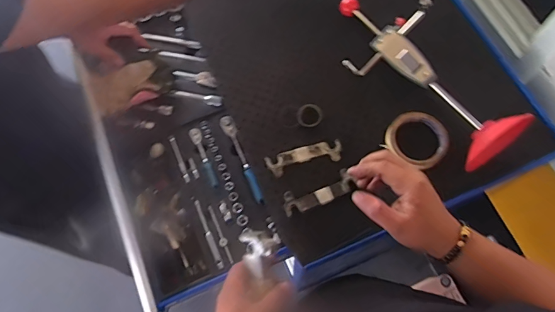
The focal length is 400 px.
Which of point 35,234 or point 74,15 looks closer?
point 74,15

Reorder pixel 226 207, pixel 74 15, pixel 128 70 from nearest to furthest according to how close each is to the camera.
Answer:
pixel 74 15 → pixel 226 207 → pixel 128 70

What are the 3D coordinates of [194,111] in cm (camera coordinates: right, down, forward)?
(-16.0, -8.6, 78.0)

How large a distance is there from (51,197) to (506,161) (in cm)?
85.6

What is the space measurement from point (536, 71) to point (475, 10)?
0.163 metres

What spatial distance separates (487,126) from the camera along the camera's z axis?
0.591 metres

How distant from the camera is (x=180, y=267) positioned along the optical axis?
0.676 meters

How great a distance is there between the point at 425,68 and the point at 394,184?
258mm

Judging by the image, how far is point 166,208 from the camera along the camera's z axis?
0.712 metres

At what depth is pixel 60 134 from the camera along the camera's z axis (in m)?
0.778

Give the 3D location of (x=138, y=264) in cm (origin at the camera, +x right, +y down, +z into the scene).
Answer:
(-22.5, 17.5, 65.2)

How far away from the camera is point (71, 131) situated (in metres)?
0.801

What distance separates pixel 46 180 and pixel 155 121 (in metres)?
0.237

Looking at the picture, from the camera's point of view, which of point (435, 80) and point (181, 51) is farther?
point (181, 51)

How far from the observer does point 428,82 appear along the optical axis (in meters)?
0.635

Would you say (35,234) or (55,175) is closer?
(55,175)

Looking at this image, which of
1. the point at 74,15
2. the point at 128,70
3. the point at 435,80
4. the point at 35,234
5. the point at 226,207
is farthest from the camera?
the point at 35,234

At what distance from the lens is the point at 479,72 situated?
703 mm

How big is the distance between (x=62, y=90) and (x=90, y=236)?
1.003 feet

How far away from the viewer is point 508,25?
0.761 meters

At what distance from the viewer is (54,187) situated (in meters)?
0.789

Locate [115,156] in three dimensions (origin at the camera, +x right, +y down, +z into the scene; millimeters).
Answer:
(-288, 2, 719)

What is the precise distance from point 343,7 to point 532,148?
0.404m
